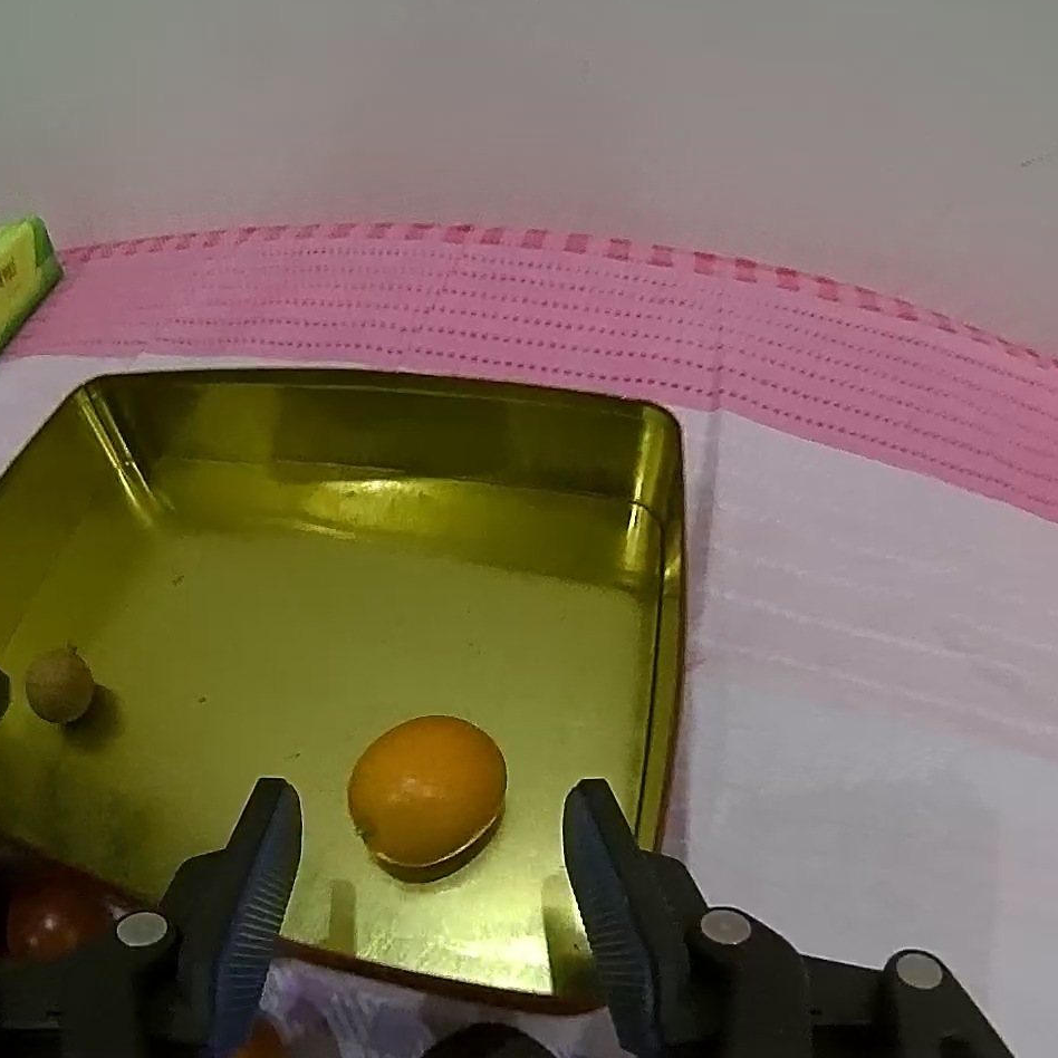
distance from the orange @ <424, 790> to the red tomato @ <58, 912>? (in millimetres) -> 107
What's the minimum gripper opening that fits around the orange @ <424, 790>? (in millimetres) -> 41
